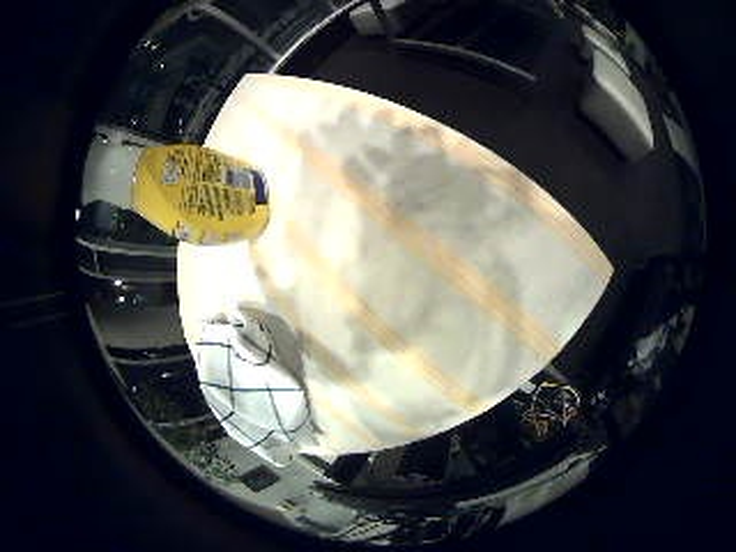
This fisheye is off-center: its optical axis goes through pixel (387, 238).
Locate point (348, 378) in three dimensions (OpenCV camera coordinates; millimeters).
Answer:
(-35, 125, 114)

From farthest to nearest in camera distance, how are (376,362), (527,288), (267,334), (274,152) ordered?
(274,152), (267,334), (376,362), (527,288)

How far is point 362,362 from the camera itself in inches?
4.41

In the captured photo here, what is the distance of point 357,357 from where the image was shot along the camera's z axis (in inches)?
4.47

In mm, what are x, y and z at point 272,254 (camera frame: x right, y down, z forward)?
(-121, 25, 155)

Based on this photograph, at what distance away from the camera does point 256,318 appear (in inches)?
6.21

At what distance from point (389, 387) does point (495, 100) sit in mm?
1152

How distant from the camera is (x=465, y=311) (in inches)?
3.69

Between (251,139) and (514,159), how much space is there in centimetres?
93.1

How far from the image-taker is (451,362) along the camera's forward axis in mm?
92

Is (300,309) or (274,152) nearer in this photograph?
(300,309)

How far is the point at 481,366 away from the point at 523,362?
0.096 feet

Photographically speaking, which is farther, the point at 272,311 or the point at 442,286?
the point at 272,311

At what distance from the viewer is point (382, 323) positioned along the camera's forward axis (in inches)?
4.33

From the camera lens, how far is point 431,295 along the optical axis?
0.102 m

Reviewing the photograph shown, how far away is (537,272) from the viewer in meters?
0.082

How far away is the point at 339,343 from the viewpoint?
12.0 centimetres

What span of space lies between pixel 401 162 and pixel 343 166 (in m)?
0.049

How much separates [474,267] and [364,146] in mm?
120

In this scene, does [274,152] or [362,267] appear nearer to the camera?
[362,267]

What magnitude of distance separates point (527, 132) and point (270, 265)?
3.505 feet

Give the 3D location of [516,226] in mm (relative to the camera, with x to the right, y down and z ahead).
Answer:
(75, -2, 89)

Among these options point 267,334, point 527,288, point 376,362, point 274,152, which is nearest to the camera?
point 527,288
